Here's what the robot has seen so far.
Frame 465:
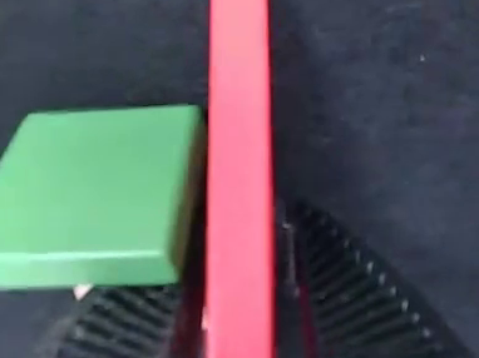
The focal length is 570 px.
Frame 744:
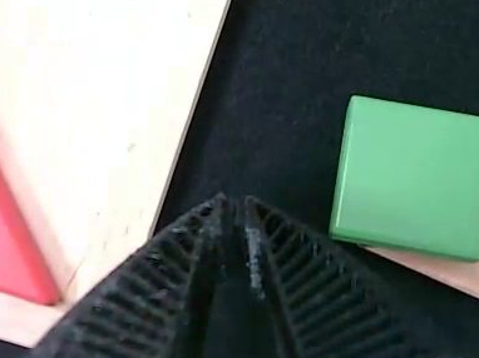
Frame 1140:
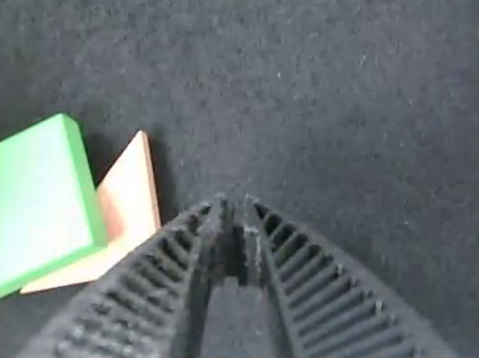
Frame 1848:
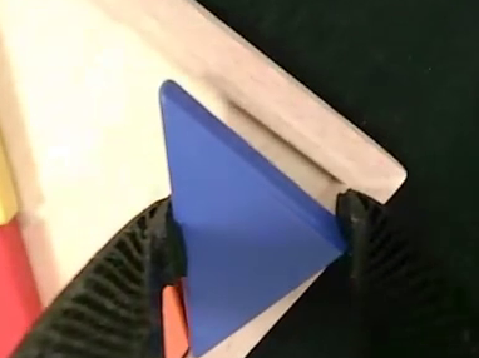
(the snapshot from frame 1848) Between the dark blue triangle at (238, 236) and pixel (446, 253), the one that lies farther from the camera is pixel (446, 253).
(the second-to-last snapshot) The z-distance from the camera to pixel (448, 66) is 0.147 m.
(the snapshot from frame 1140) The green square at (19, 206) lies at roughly 0.138 m from the camera.
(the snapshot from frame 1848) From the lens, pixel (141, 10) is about 0.108 m away.
